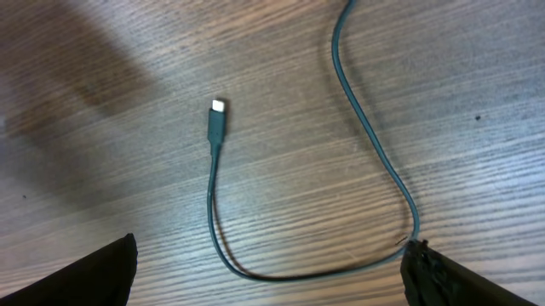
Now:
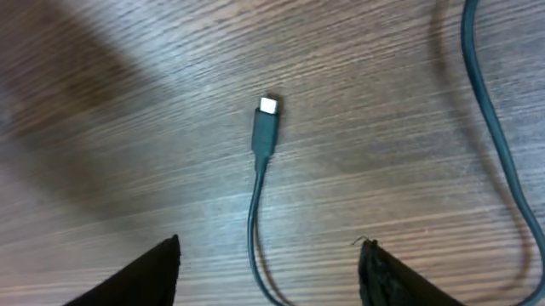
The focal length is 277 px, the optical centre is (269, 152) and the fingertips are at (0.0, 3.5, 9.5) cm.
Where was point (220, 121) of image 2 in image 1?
[183, 119]
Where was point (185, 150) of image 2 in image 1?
[156, 143]
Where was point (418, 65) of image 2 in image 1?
[314, 77]
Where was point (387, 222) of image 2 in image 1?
[311, 191]
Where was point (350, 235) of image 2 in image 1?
[286, 204]
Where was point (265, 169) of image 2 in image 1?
[218, 154]
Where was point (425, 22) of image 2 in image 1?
[314, 50]
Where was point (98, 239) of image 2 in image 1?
[78, 227]
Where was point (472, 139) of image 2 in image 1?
[355, 126]
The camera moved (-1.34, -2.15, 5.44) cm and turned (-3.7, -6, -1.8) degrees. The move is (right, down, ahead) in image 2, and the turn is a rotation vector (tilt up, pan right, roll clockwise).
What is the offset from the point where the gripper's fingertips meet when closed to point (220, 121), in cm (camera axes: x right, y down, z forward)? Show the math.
Same point in image 1: (183, 119)
Lens distortion: small
With the camera's turn undone = (183, 119) rotated by (3.7, 6, 1.8) degrees = (215, 100)
Disparity in y = 100 - 121 = -21 px
Pixels from centre = 100 - 152 = -52 px
Depth = (focal length · move down - pixels from centre · move ahead) / disparity = (277 · (-2.15) - (-52) · 5.44) / (-21) = (-595.55 - (-282.88)) / (-21) = -312.67 / (-21) = 14.9 cm
Right of the camera = (x - centre x) · depth / focal length = (220 - 269) · 14.9 / 277 = -2.6 cm
Down from the camera = (y - centre y) · depth / focal length = (121 - 152) · 14.9 / 277 = -1.7 cm
Offset = (right, down, depth) - fingertips = (-2.6, -1.7, 14.9) - (0.0, 3.5, 9.5) = (-2.6, -5.2, 5.4) cm
Would closing now pinch that exact spot? no
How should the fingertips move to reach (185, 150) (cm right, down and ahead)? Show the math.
Same point in image 1: (156, 143)
Lens distortion: small
With the camera's turn undone = (156, 143) rotated by (3.7, 6, 1.8) degrees = (189, 123)
Disparity in y = 123 - 150 = -27 px
Pixels from centre = 123 - 152 = -29 px
Depth = (focal length · move down - pixels from centre · move ahead) / disparity = (277 · (-2.15) - (-29) · 5.44) / (-27) = (-595.55 - (-157.76)) / (-27) = -437.79 / (-27) = 16.2 cm
Right of the camera = (x - centre x) · depth / focal length = (185 - 269) · 16.2 / 277 = -4.9 cm
Down from the camera = (y - centre y) · depth / focal length = (150 - 152) · 16.2 / 277 = -0.1 cm
Offset = (right, down, depth) - fingertips = (-4.9, -0.1, 16.2) - (0.0, 3.5, 9.5) = (-4.9, -3.6, 6.7) cm
Would closing now pinch that exact spot? no
